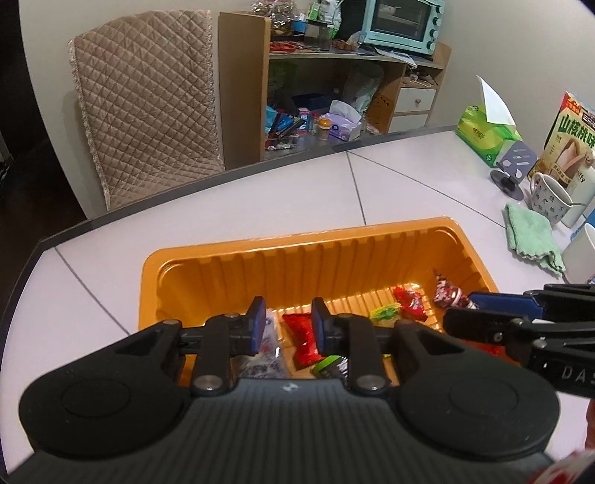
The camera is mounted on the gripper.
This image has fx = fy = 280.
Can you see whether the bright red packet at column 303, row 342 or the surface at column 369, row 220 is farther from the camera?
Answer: the surface at column 369, row 220
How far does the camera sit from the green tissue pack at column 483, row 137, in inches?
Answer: 18.1 inches
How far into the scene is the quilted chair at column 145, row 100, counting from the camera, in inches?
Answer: 27.0 inches
